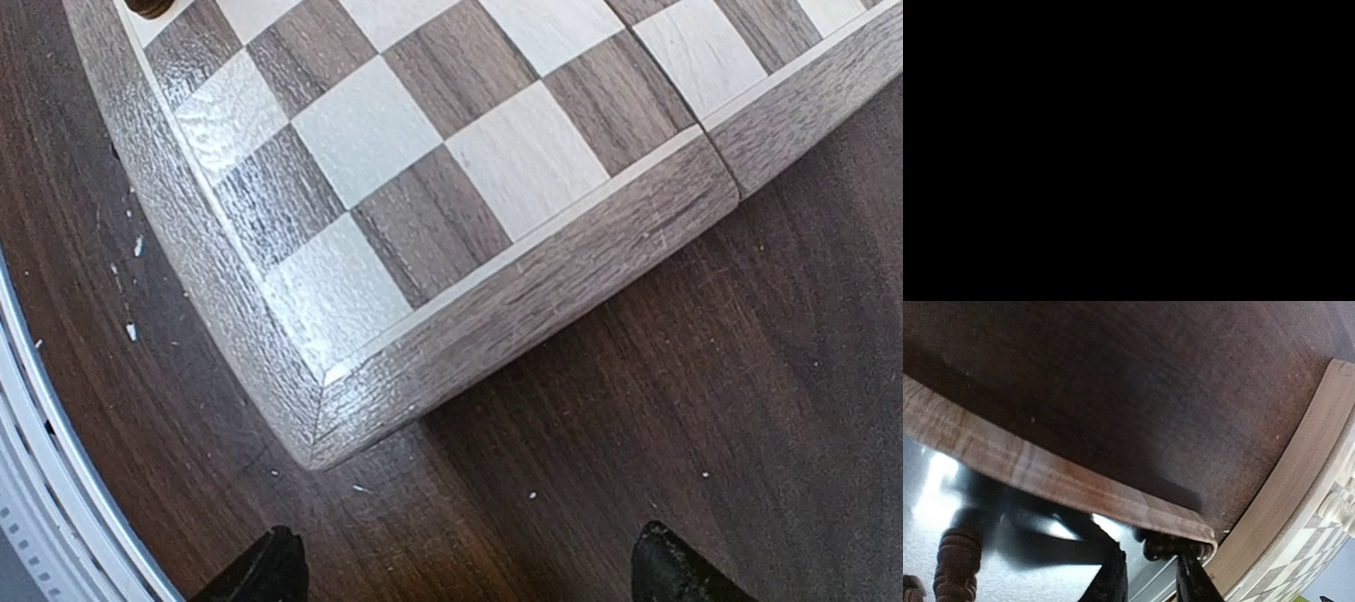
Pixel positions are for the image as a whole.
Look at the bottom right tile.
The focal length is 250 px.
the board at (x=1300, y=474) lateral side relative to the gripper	Right.
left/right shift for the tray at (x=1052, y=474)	2.5 cm to the left.
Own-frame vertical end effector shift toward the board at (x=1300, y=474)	Up.
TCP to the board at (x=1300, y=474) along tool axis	2.2 cm.
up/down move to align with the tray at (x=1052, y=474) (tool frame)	5.2 cm up.
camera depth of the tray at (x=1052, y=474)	5.9 cm.
